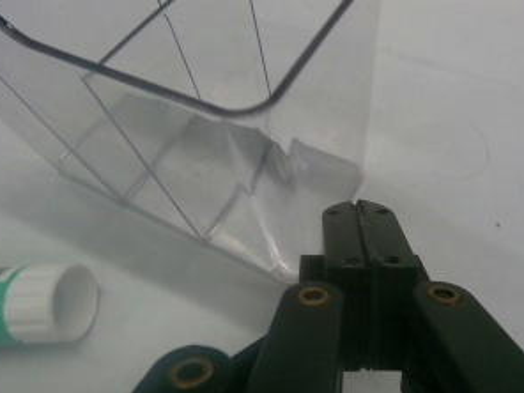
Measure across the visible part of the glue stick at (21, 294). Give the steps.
Actual span ≈ 2.3 cm
Edges: (21, 268), (21, 342)
Apparent span = 342 - 268 = 74 px
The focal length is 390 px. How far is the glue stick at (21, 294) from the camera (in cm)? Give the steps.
Depth = focal length × actual span / apparent span = 390 × 2.3 / 74 = 12.1 cm
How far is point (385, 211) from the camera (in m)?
0.103
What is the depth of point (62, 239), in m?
0.154
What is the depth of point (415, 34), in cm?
20.8
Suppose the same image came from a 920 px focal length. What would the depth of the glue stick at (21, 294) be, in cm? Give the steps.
Depth = focal length × actual span / apparent span = 920 × 2.3 / 74 = 28.6 cm
